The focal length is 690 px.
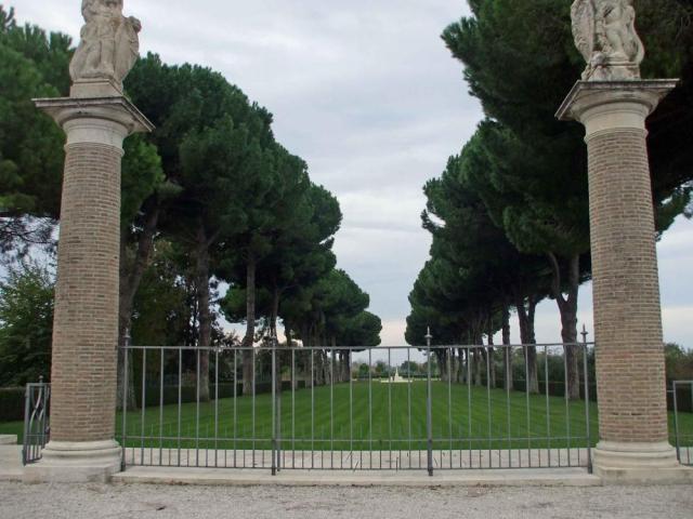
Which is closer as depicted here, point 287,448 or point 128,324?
point 287,448

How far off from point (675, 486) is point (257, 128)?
2015 cm

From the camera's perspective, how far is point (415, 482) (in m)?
8.70

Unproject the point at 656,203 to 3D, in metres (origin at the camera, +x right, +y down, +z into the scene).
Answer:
(7.15, -1.28, 15.98)

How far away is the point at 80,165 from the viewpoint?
964 cm

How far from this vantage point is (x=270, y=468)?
977 centimetres

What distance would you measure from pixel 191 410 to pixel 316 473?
15281 millimetres

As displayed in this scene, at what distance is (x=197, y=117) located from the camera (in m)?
21.3

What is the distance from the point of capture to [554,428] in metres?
15.7

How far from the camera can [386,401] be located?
2848cm

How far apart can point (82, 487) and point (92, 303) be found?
236cm

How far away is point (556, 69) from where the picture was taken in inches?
498

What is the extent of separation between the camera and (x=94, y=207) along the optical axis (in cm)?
955

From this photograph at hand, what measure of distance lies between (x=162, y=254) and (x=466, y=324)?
25.7 metres

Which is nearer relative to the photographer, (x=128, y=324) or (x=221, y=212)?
(x=128, y=324)

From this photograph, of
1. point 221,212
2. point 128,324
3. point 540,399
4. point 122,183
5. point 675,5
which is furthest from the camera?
point 540,399

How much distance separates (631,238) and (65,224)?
299 inches

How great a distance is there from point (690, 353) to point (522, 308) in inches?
315

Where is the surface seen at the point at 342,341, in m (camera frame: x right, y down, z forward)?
(-0.40, 8.54, 72.50)

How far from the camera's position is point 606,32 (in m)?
9.41

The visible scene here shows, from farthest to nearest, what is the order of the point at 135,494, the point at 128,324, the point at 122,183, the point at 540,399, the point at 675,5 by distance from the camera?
the point at 540,399 → the point at 128,324 → the point at 122,183 → the point at 675,5 → the point at 135,494

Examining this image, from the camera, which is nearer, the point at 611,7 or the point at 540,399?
the point at 611,7

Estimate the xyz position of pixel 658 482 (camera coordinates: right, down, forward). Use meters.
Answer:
(3.81, 2.73, 8.46)
